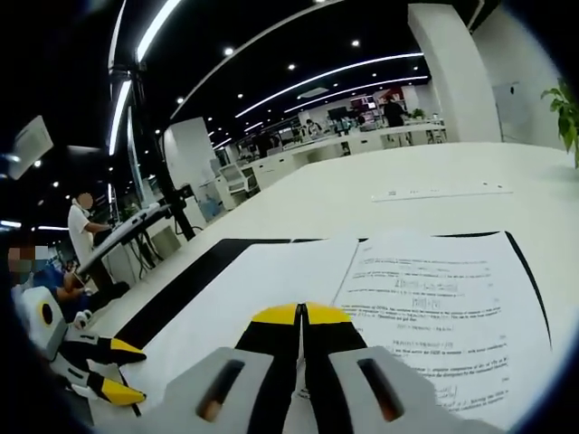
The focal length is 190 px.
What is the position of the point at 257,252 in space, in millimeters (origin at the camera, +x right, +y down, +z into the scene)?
(-59, 46, 281)

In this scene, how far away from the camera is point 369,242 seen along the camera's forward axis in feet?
0.659

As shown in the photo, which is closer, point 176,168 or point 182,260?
point 182,260

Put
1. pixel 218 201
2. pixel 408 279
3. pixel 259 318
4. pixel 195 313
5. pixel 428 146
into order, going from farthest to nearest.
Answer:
1. pixel 218 201
2. pixel 428 146
3. pixel 195 313
4. pixel 408 279
5. pixel 259 318

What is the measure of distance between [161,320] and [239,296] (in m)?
0.132

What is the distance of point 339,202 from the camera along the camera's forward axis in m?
0.363

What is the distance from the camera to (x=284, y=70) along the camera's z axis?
358.5 centimetres

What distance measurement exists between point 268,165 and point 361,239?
260.8cm

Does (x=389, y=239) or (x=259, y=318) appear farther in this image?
(x=389, y=239)

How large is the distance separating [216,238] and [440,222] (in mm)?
424

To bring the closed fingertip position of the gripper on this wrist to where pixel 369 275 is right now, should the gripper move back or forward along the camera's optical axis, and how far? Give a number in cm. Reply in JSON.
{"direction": "forward", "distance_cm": 3.2}

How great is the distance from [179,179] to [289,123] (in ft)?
11.573

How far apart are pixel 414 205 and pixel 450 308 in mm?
198

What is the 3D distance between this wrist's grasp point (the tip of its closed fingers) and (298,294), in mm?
45

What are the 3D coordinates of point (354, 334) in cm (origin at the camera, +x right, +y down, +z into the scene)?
(2.5, 4.9, 7.0)

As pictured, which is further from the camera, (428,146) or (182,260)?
(428,146)

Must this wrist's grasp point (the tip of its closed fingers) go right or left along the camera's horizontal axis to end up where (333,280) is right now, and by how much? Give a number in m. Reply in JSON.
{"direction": "right", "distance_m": 0.030}

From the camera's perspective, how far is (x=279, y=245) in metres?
0.277

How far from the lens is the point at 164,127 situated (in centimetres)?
344.1

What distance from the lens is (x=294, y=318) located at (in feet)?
0.284

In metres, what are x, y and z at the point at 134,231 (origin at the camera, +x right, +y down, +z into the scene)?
(-0.345, 0.019, 0.297)

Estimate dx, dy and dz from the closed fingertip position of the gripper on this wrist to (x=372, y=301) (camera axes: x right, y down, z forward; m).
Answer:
(0.054, 0.000, 0.005)

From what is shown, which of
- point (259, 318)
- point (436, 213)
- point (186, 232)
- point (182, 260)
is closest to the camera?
point (259, 318)

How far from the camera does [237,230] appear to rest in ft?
1.341

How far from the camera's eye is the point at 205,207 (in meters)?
3.536

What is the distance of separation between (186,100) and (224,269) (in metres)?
4.348

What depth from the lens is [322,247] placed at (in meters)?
0.231
